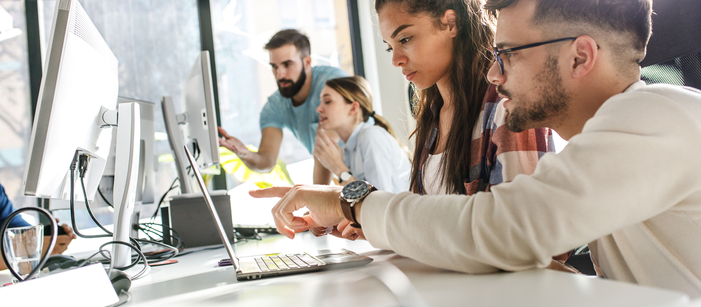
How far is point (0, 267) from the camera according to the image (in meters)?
1.22

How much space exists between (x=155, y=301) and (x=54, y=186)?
1.48 feet

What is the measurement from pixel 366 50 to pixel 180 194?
94.3 inches

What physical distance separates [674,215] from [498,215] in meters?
0.27

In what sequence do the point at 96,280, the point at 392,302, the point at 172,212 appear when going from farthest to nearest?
the point at 172,212
the point at 96,280
the point at 392,302

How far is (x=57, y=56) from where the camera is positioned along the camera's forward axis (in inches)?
33.1

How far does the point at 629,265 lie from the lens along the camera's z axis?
0.64m

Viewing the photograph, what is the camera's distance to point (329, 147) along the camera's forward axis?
2749 millimetres

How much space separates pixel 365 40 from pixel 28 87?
2.57 metres

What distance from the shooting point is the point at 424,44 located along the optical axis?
1.23 metres

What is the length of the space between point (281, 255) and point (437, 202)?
1.54 feet

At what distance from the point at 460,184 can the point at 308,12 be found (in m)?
2.83

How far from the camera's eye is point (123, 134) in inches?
41.6

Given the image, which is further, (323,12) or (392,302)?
(323,12)

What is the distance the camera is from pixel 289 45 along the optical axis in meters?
3.40

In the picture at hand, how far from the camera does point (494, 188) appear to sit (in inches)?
21.6

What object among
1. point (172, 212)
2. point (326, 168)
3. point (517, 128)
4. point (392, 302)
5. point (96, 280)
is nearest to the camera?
point (392, 302)

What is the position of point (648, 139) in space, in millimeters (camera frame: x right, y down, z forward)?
(358, -17, 497)

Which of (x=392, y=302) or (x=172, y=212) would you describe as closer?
(x=392, y=302)

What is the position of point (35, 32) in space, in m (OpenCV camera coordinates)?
(-2.29, -0.88, 3.04)

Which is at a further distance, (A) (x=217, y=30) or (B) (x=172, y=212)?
(A) (x=217, y=30)

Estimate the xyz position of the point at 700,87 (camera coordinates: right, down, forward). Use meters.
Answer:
(0.74, -0.14, 0.87)

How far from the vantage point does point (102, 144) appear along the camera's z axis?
1074 mm
